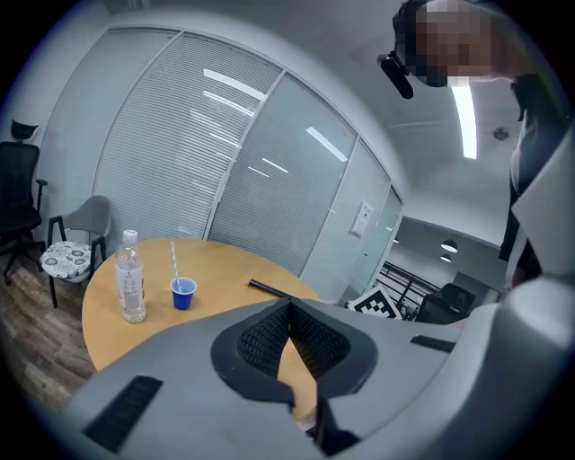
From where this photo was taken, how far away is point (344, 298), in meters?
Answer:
2.234
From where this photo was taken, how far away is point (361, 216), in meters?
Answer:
1.776
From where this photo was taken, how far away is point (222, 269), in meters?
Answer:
0.631
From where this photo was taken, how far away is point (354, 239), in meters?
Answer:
1.838
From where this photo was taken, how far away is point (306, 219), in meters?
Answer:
1.378
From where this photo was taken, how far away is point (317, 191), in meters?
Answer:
1.343
